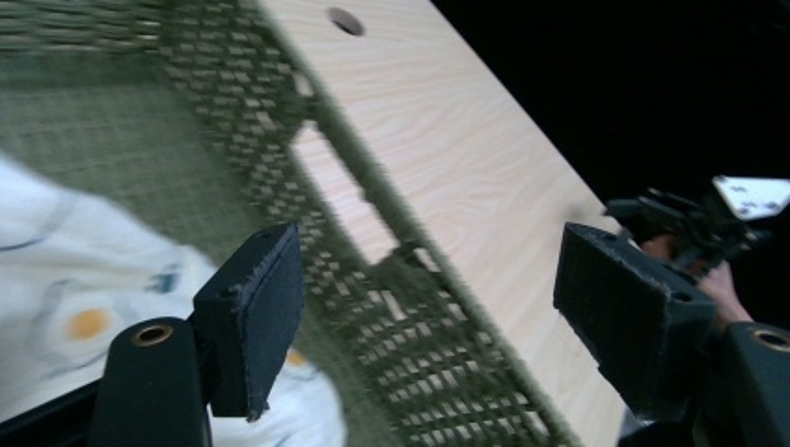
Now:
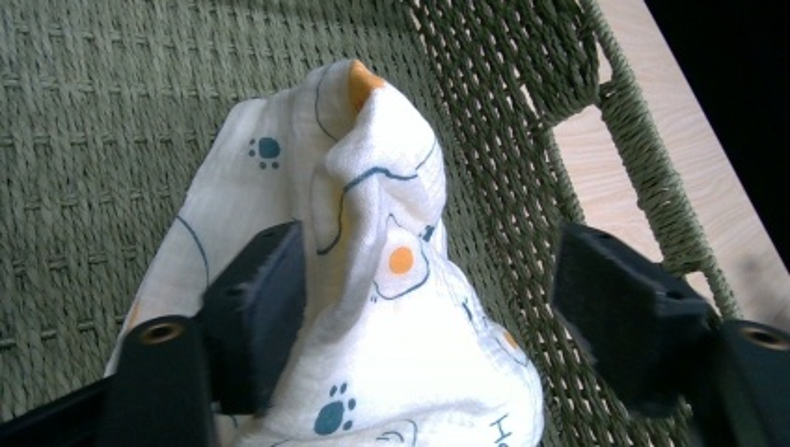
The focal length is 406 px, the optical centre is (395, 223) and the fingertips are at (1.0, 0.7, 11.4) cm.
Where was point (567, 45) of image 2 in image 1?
[273, 68]
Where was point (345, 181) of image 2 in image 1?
out of view
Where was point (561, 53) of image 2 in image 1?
[273, 76]
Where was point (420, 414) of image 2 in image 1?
out of view
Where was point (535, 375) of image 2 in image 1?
[324, 385]
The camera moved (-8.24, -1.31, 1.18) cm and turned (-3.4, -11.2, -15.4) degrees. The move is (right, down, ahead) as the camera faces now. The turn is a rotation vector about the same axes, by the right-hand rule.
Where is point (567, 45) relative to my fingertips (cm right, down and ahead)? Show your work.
In image 1: (273, 68)
Lens distortion: small
Without the rotation = (273, 68) rotated by (3.4, 11.2, 15.4) degrees = (401, 28)
Parallax in x = 401 - 567 = -166 px
Pixels from centre = 401 - 395 = 6 px
Depth = (focal length × move right - pixels from centre × move ahead) / parallax = (406 × (-8.24) - 6 × 1.18) / (-166) = (-3345.44 - 7.08) / (-166) = -3352.52 / (-166) = 20.2 cm
Right of the camera = (x - centre x) × depth / focal length = (567 - 395) × 20.2 / 406 = 8.6 cm
Down from the camera = (y - centre y) × depth / focal length = (45 - 223) × 20.2 / 406 = -8.9 cm
From the fingertips = (right, down, depth) - fingertips = (8.6, -8.9, 20.2) - (1.0, 0.7, 11.4) = (7.6, -9.6, 8.8) cm
Between the fingers? no
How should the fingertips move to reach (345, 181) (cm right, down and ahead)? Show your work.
In image 1: out of view, so can't triangulate
Depth ≈ 12.0 cm
Right of the camera = (x - centre x) × depth / focal length = (345 - 395) × 12.0 / 406 = -1.5 cm
Down from the camera = (y - centre y) × depth / focal length = (181 - 223) × 12.0 / 406 = -1.2 cm
From the fingertips = (right, down, depth) - fingertips = (-1.5, -1.2, 12.0) - (1.0, 0.7, 11.4) = (-2.5, -1.9, 0.6) cm
Between the fingers? maybe
